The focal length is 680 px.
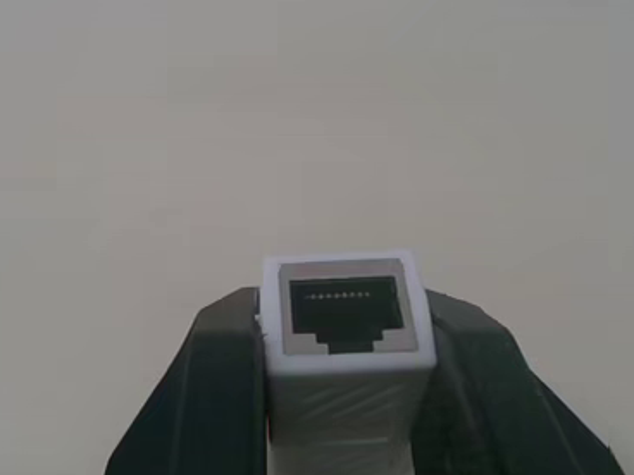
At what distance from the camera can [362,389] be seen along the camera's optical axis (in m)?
0.08

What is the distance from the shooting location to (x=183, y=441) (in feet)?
0.20

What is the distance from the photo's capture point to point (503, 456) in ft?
0.20

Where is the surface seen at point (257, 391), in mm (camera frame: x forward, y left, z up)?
(68, 6, -15)

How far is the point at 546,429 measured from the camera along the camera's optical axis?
6.5 centimetres

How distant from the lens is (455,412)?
7.1 centimetres

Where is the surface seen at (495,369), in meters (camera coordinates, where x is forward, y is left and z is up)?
(0.071, -0.018, -0.014)

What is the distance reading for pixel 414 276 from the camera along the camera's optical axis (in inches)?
3.33

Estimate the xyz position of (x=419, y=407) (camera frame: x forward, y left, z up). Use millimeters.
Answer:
(84, -12, -21)

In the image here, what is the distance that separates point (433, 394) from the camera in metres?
0.08

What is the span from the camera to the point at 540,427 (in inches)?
2.55

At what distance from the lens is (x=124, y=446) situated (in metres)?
0.06
